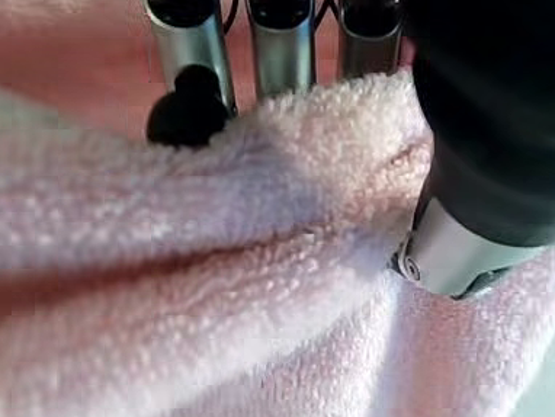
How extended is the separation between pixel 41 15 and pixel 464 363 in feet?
0.629

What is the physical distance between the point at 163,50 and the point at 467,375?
0.444 ft

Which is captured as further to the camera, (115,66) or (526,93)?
(115,66)

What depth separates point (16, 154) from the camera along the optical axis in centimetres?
14.5

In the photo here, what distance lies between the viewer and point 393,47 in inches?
5.09

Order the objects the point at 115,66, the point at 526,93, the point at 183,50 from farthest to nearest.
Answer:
the point at 115,66
the point at 183,50
the point at 526,93

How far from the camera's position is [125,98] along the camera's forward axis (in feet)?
0.573

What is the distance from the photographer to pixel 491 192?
0.238ft

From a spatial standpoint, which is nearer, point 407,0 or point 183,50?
point 407,0

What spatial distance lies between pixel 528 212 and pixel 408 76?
0.222 ft

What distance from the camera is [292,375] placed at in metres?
0.139

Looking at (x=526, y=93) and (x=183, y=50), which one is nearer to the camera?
(x=526, y=93)

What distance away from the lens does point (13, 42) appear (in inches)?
7.16

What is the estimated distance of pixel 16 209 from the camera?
14.5 cm

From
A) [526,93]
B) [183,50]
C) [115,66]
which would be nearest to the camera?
[526,93]

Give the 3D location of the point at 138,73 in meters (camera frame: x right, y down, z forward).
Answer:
(-0.049, -0.049, 0.178)

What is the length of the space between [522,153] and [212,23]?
0.323 feet

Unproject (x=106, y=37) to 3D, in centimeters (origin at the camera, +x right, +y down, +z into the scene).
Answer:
(-6.1, -6.2, 18.1)

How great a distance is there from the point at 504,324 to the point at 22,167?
0.490ft

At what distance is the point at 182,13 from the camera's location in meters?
0.128

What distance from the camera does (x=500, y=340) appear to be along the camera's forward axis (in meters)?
0.130

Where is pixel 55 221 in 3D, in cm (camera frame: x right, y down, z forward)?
(-6.4, 0.4, 14.6)

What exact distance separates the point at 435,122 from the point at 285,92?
8.1 cm
